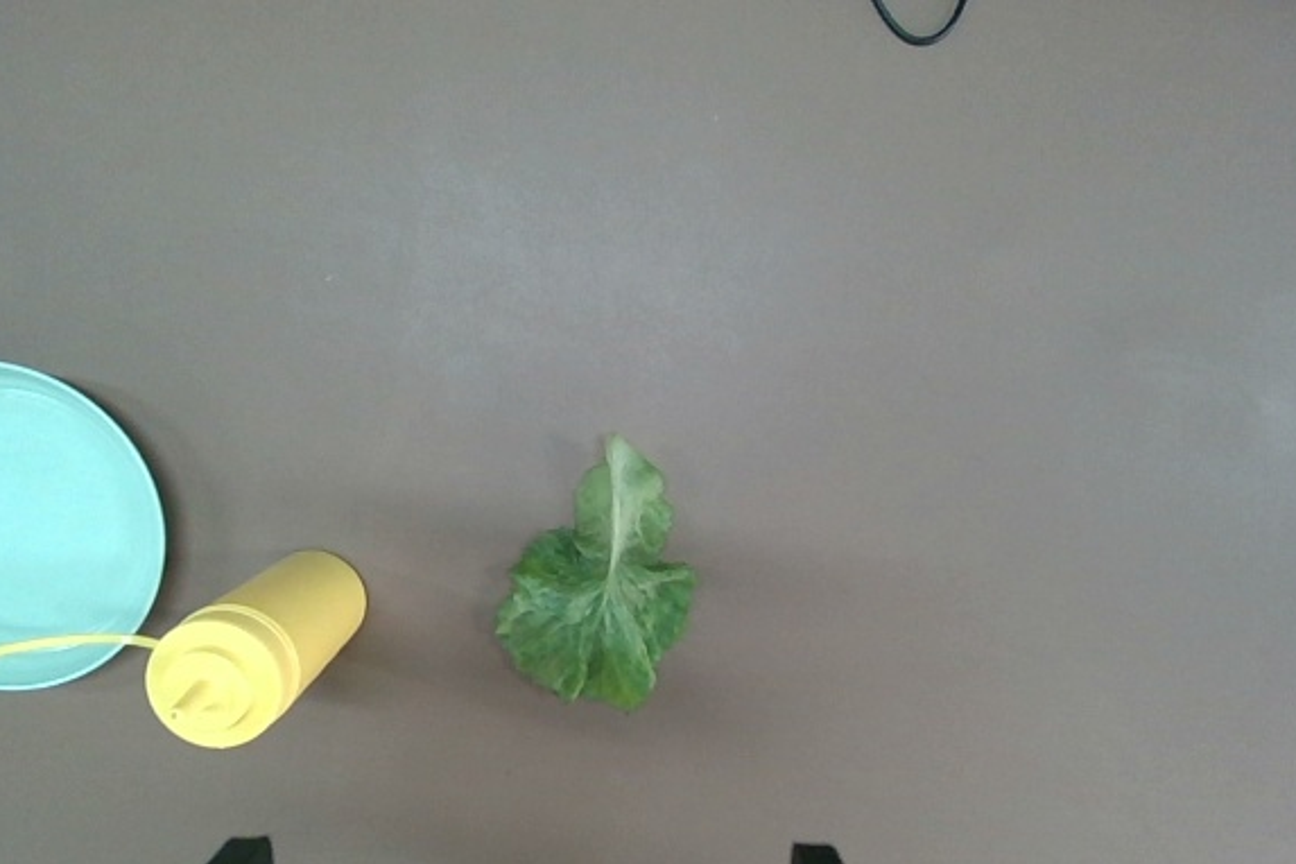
If you walked around to the far side and faced the camera, would the lettuce leaf be on your right or left relative to the yellow bottle at (254, 654)?
A. right B. left
B
Suppose the picture is rotated 270 degrees clockwise. Is the yellow bottle at (254, 654) then in the bottom or top half?
A. bottom B. top
A
